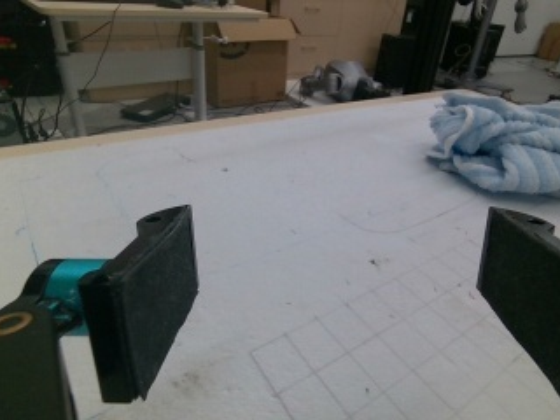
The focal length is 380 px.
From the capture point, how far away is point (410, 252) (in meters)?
0.25

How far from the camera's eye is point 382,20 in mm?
3041

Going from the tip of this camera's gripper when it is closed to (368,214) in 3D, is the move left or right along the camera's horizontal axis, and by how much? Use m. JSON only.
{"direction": "right", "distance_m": 0.051}

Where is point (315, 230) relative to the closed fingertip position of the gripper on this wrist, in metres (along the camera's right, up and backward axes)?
(0.009, -0.006, -0.150)

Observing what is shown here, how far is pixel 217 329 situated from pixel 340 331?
0.198 ft

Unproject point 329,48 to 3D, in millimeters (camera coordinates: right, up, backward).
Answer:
(390, 1251, -2912)

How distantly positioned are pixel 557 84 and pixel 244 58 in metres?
2.99

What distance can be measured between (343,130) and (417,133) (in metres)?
0.09

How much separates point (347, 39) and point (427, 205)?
3.00m

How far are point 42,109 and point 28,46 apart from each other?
1.604ft

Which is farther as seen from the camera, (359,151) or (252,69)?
(252,69)

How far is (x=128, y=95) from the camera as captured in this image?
232.6cm

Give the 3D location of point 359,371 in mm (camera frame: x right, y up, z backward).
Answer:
(36, -73, -170)

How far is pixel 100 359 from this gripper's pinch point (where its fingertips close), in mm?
67

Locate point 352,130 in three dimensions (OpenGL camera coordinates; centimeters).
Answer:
(8.5, 9.2, -43.5)

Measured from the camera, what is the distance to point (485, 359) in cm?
17.8

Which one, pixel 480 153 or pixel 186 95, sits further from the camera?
pixel 186 95

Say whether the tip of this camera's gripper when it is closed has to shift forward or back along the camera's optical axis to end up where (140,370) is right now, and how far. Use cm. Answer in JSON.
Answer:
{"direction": "back", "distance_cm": 4.0}

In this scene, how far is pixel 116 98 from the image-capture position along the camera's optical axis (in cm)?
231.7

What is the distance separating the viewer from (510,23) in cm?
364.4

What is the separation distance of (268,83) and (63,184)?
237.9 cm

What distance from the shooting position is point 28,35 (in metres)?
2.04

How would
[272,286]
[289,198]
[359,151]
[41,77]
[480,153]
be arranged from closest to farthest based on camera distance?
[272,286] → [289,198] → [480,153] → [359,151] → [41,77]

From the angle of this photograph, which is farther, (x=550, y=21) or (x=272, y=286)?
(x=550, y=21)

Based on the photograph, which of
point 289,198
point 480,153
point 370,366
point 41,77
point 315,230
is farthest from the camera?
point 41,77

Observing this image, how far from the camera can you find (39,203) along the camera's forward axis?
26.9 cm

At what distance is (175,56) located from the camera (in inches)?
70.09
